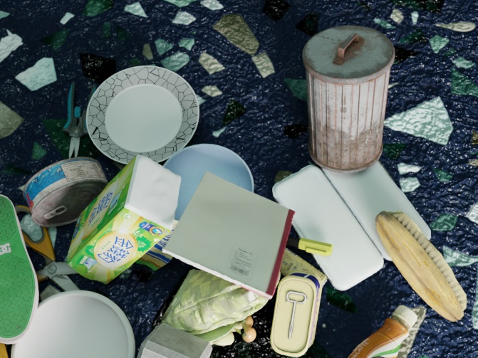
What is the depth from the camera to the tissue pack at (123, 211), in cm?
96.6
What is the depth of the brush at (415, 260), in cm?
97.9
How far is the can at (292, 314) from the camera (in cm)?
93.3
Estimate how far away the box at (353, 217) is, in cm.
104.6
